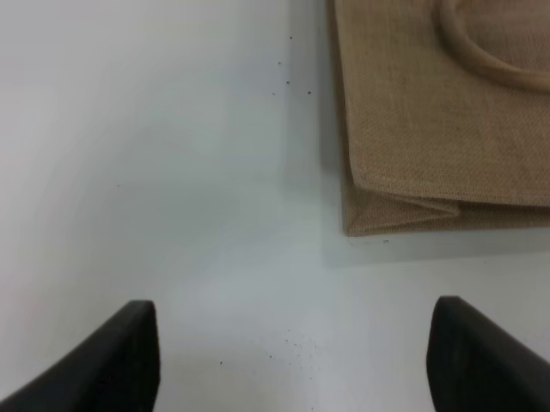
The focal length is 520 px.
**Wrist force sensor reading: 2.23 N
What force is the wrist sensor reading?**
2.23 N

**what depth is the surface at (x=65, y=266) at
In inches, please. Answer in JSON.**
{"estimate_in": 13.7}

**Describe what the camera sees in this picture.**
A brown, coarse-woven fabric bag with a curved handle lies on a smooth, pale surface, partly cut off at the upper right. Small dark specks are scattered over the surface. Two dark, blurry gripper fingers show at the bottom left and bottom right.

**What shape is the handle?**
A curved loop

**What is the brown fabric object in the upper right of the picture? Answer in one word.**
Bag

